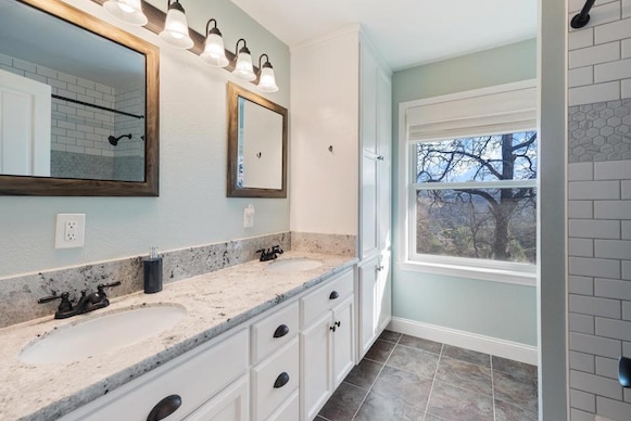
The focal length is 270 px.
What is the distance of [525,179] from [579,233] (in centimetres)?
135

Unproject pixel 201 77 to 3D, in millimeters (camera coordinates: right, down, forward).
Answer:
(-603, -703, 1405)

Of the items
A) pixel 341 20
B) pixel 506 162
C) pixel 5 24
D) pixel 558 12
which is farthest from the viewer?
pixel 506 162

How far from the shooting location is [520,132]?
215 cm

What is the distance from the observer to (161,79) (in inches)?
48.5

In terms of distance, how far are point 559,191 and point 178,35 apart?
1.68m

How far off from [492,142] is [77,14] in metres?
2.67

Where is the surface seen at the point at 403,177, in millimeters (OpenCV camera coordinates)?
(813, -312, 2529)

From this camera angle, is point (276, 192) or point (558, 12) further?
point (276, 192)

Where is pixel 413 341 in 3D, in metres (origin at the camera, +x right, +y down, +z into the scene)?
(0.85, 1.14, 2.41)

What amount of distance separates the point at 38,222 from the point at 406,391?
2081mm

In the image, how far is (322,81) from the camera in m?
2.00

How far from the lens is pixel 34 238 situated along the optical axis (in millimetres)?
888

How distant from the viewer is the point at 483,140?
2.28m

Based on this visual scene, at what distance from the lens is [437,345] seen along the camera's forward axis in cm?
235

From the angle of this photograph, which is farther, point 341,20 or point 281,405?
point 341,20

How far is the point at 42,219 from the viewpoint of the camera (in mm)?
904

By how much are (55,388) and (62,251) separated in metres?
0.58

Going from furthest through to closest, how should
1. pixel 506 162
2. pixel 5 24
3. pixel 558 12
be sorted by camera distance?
pixel 506 162
pixel 558 12
pixel 5 24

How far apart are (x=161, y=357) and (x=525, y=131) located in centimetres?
265

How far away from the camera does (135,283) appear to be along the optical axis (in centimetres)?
114

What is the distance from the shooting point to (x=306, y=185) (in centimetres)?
208

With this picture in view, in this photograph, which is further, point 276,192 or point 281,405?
point 276,192
